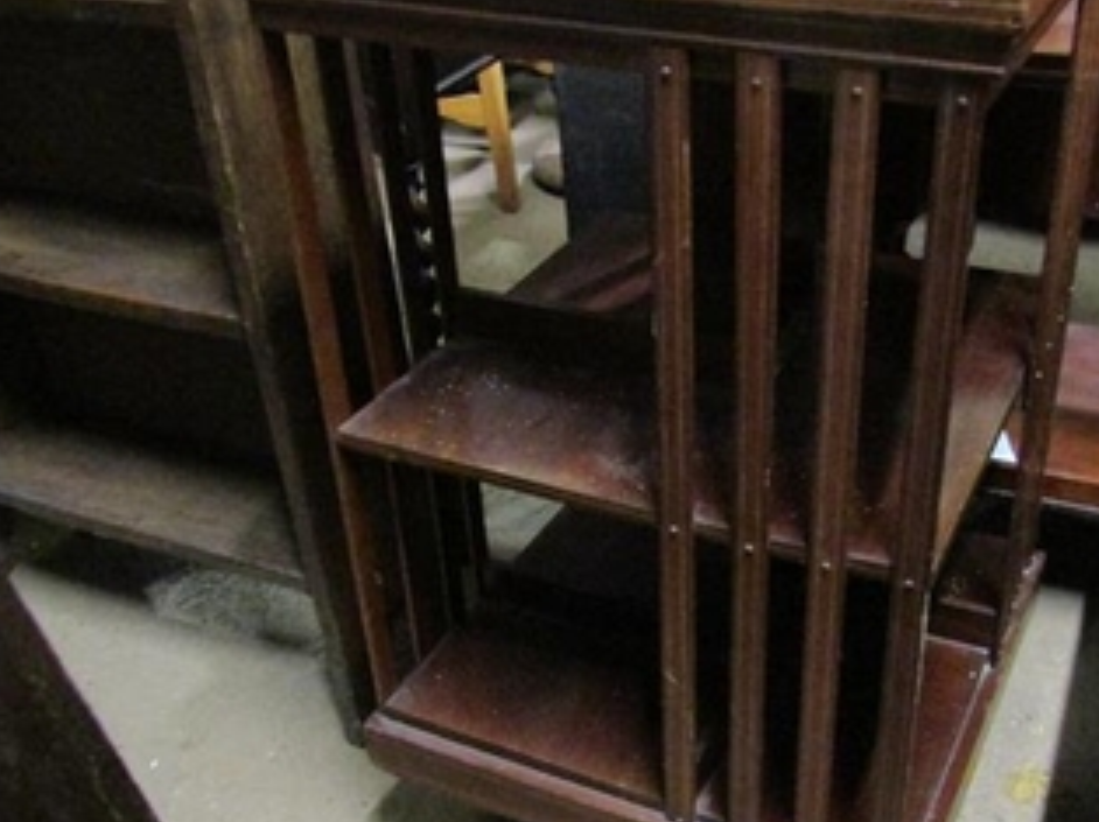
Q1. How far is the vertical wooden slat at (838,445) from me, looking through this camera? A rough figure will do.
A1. Estimated at 1.12 m.

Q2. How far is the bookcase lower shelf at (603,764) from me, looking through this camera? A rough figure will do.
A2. Estimated at 1.40 m.

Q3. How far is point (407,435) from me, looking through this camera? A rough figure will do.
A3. Estimated at 1.32 m.

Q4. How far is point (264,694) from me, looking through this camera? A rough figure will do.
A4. Estimated at 1.78 m.

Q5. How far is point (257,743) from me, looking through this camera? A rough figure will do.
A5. Estimated at 1.72 m.

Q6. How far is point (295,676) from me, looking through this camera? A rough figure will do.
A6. Estimated at 1.80 m.

